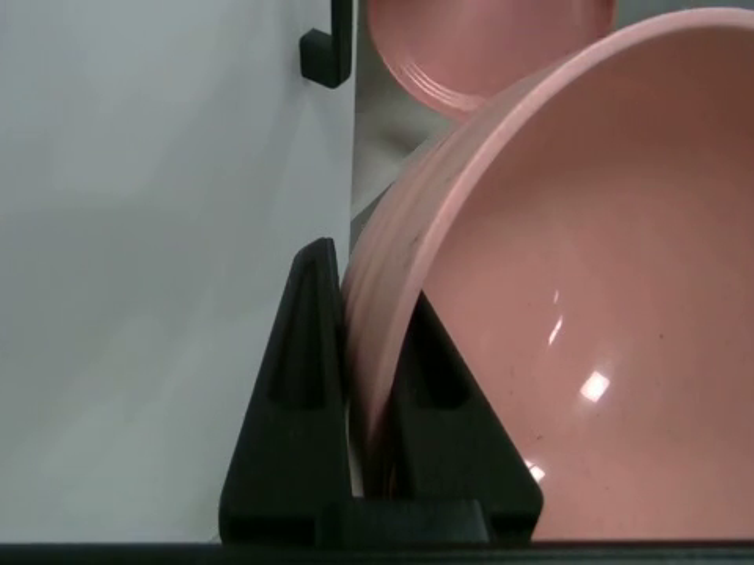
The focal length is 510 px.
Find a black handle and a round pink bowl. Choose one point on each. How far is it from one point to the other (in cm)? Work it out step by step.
Black handle: at (325, 49), depth ≈ 23.0 cm
Round pink bowl: at (599, 225), depth ≈ 15.8 cm
Difference in the image plane ≈ 12.2 cm
Depth difference = 23.0 - 15.8 = 7.2 cm
Distance = √(difference in the image plane² + depth difference²) = √(12.2² + 7.2²) = 14.2 cm
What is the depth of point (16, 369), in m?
0.202
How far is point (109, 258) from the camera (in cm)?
21.1
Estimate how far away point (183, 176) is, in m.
0.221
